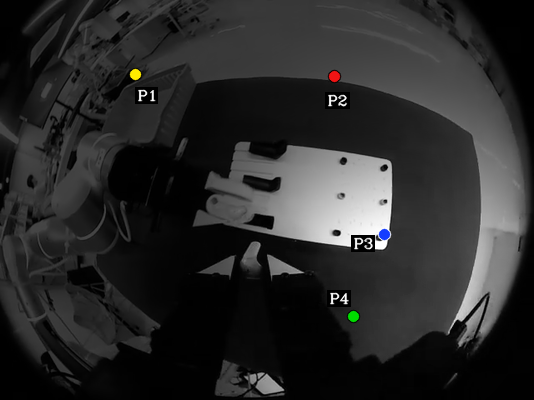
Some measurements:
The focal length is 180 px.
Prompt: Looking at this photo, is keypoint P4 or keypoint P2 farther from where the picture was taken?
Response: Keypoint P2 is further away.

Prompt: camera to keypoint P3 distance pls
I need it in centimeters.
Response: Depth: 23.5 centimeters.

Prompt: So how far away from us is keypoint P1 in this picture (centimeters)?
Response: It's 126.4 centimeters away.

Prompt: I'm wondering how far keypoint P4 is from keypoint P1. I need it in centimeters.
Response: It comes to 242.2 centimeters.

